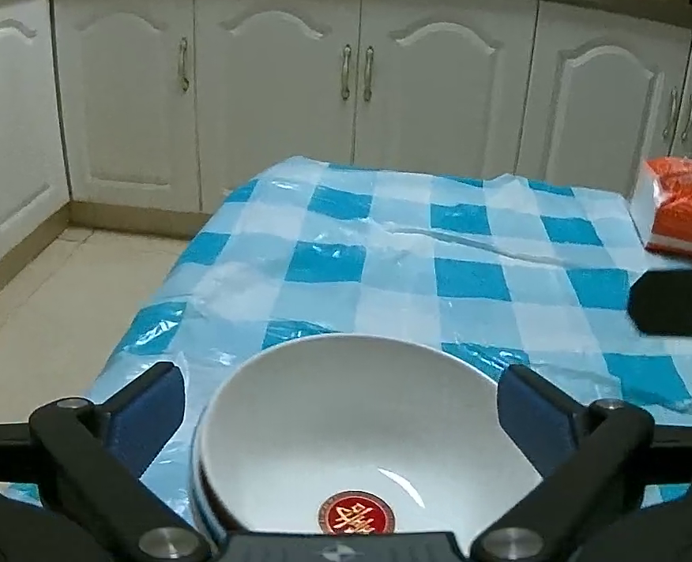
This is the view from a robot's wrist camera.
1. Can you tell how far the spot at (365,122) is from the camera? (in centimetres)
126.5cm
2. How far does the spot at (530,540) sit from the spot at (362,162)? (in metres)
1.285m
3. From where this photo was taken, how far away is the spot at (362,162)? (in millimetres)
1315mm
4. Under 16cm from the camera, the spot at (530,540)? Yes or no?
Yes
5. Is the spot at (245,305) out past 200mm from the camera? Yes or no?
Yes
